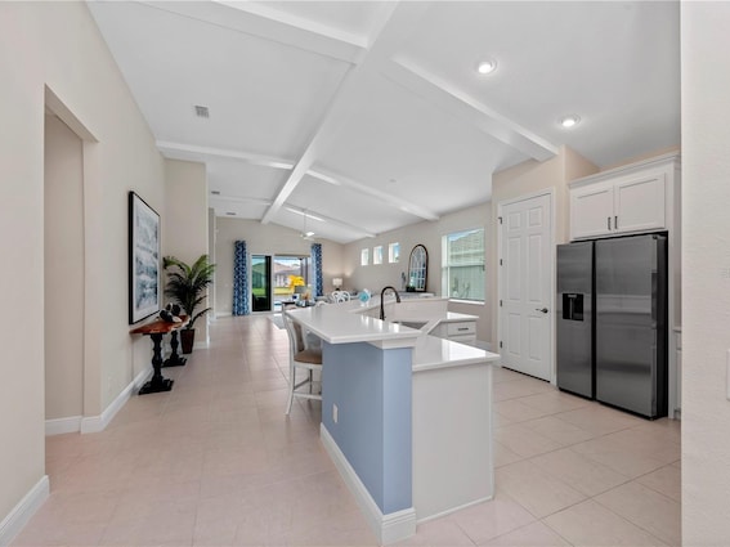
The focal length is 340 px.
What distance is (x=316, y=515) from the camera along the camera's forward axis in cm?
170

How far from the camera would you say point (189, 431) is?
2.61m

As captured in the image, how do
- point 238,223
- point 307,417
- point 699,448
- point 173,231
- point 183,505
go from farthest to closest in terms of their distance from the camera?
point 238,223 > point 173,231 > point 307,417 > point 183,505 > point 699,448

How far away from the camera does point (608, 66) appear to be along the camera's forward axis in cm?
266

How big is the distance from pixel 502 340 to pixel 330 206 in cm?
505

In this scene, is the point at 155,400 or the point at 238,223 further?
the point at 238,223

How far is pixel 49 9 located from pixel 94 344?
7.31ft

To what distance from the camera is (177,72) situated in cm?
322

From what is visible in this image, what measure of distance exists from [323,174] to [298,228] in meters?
5.97

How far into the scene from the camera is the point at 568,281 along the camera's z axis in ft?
11.7

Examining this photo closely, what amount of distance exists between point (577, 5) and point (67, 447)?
15.1ft

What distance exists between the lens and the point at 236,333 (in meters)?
7.14

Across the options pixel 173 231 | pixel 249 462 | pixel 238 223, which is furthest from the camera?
pixel 238 223

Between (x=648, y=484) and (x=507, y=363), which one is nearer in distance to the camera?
(x=648, y=484)

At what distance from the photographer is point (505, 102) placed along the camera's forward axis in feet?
10.6

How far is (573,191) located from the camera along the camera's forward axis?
3.68m

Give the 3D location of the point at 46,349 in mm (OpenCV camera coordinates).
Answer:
(-2432, 580, 2501)

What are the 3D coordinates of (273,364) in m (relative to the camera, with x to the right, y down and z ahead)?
(-1.27, 1.27, 4.62)

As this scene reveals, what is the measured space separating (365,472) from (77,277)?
2.57 metres

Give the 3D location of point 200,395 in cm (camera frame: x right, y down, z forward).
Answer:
(-169, 125, 339)

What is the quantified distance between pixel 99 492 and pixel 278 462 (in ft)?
3.25

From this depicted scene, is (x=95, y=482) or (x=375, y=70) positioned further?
(x=375, y=70)

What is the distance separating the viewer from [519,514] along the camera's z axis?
1746 millimetres
